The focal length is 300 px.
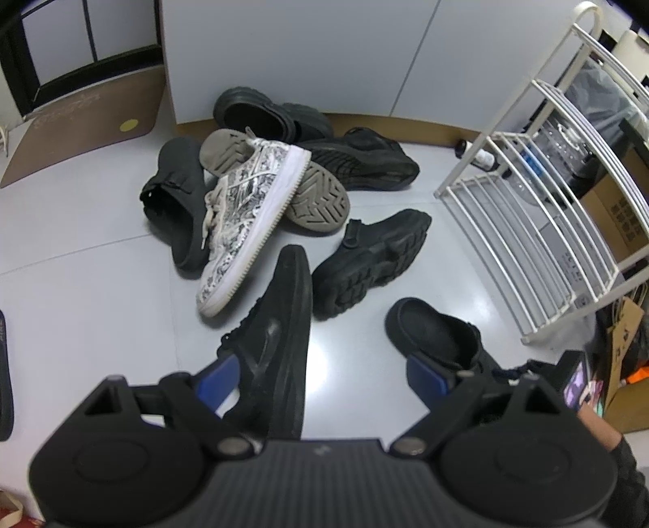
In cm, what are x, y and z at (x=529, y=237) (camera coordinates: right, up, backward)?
(56.7, 12.2, -65.4)

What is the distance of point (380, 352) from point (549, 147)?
2.694 feet

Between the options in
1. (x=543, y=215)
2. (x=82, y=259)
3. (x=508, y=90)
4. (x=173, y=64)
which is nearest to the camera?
(x=173, y=64)

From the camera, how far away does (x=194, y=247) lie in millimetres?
431

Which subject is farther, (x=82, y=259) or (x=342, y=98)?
(x=342, y=98)

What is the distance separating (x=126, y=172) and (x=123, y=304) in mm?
328

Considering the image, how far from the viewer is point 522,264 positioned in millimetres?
645

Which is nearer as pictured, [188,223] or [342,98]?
[188,223]

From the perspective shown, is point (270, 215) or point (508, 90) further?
point (508, 90)

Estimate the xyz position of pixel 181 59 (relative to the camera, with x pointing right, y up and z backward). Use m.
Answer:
(-0.243, 0.394, -0.375)

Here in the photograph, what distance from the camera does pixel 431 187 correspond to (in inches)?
26.99

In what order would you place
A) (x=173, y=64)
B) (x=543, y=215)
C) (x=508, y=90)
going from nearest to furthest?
(x=173, y=64) < (x=508, y=90) < (x=543, y=215)

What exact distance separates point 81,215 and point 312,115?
54.5 centimetres

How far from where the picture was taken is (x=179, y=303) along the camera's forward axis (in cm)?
46.2

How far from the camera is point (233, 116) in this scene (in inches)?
18.63

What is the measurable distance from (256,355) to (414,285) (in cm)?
34.1

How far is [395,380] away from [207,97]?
632mm

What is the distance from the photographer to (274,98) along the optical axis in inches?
20.45

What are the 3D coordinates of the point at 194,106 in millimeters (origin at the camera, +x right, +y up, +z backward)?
(-249, 350, -480)

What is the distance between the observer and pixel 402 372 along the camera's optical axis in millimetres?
486

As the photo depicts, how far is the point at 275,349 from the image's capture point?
1.207 ft

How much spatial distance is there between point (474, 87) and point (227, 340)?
767mm

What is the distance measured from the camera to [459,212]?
671mm
